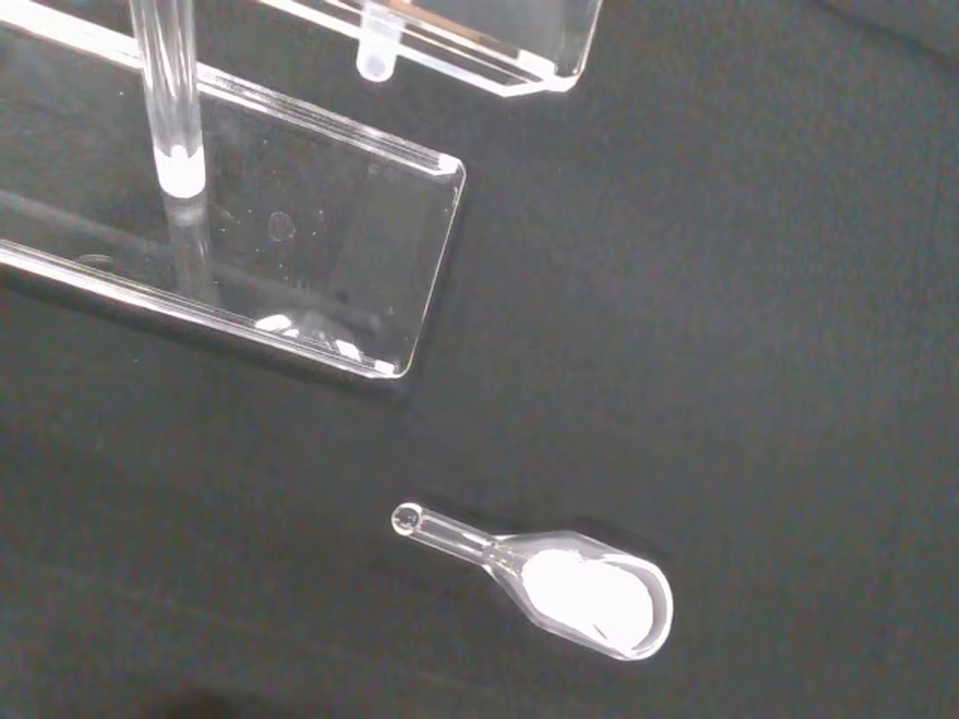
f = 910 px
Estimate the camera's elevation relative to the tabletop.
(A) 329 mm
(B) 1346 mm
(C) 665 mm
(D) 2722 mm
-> A
